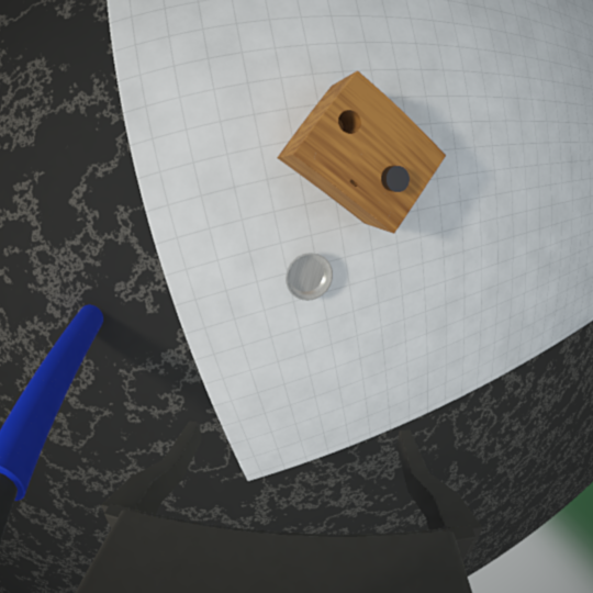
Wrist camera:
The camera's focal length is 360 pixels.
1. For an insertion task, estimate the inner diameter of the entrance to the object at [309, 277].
6 centimetres.
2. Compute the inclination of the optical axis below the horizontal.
65°.
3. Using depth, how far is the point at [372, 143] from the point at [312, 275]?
18 centimetres.
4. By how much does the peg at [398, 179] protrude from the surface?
1 centimetre.
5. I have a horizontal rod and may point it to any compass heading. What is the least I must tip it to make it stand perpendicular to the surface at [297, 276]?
90°.
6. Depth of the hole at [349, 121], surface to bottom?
5 centimetres.
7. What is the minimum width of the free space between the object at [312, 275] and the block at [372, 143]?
6 centimetres.
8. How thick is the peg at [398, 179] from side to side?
3 centimetres.
